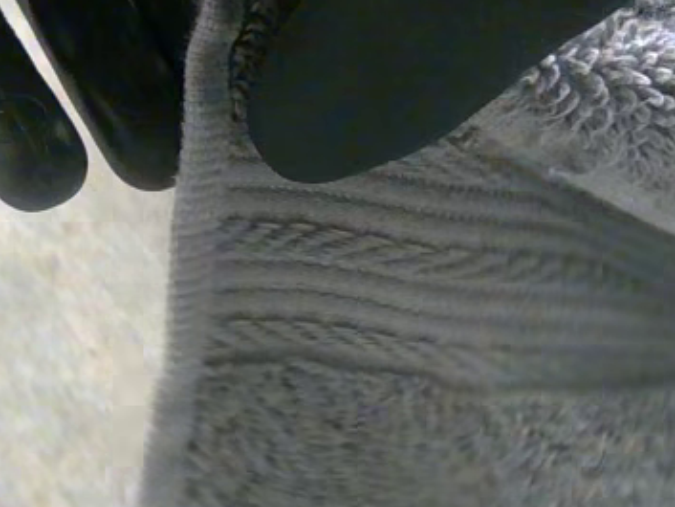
**How far into the scene is the surface at 138,282, counting from the camera?**
about 0.675 m

**How far into the scene is the surface at 2,270, counting from the camera?**
about 0.630 m

**Give me the depth of the surface at 25,377.**
about 0.629 m

**What is the distance between the camera and the surface at 104,418?**
about 0.651 m

**Please compute the straight-line distance between the surface at 138,282 and the surface at 102,402.**
about 0.111 m

**Camera distance of the surface at 102,402?**
about 0.651 m

**Give me the depth of the surface at 4,450.**
about 0.617 m

